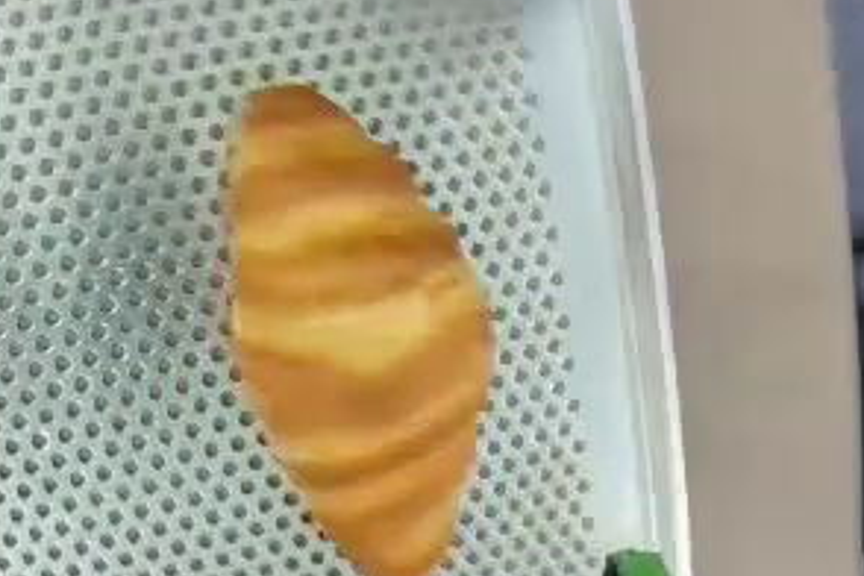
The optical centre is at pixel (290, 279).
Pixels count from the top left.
Using a camera-centered coordinate system with x right, y down, z forward, where is the golden croissant, in cm?
=> (1.7, 1.1, 26.0)
